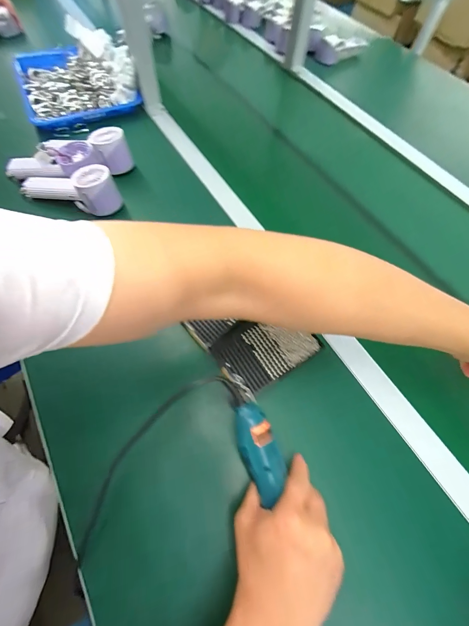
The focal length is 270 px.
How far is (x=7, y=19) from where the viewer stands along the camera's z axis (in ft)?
2.536

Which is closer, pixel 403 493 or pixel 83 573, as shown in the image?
pixel 83 573

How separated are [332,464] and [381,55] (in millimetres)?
1196

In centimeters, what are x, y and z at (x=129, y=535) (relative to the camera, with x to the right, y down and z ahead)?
(-11.8, 25.1, 30.7)

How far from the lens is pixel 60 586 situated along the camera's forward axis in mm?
386

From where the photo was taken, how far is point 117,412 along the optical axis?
0.401m

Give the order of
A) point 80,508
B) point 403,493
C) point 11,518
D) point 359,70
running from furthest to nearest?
point 359,70 > point 403,493 > point 80,508 > point 11,518

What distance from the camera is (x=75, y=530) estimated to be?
30.7cm

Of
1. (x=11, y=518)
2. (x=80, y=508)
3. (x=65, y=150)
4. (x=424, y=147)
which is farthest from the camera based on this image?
(x=424, y=147)

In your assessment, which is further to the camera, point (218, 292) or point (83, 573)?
point (83, 573)

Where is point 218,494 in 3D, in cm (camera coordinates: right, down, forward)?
(-2.0, 22.3, 33.3)

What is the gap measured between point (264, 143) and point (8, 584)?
4.158 ft

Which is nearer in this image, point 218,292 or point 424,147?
point 218,292

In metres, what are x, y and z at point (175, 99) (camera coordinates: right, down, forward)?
(-0.206, -0.749, 0.951)

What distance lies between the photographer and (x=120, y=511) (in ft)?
1.043

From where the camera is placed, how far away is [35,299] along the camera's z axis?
161 millimetres

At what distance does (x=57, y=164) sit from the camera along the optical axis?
49.5 cm

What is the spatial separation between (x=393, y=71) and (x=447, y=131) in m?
0.280

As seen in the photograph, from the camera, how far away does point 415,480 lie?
0.433 metres

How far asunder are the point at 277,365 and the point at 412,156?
639 mm

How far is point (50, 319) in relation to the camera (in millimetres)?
171

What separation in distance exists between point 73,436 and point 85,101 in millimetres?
721

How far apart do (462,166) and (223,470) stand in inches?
49.38
